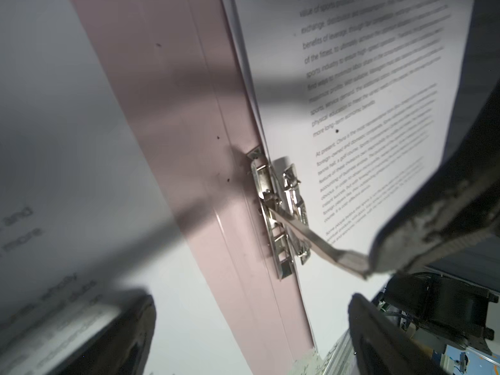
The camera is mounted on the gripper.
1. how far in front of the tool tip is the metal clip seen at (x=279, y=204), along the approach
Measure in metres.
0.051 metres
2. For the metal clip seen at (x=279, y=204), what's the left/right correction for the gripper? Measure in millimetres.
19 millimetres right
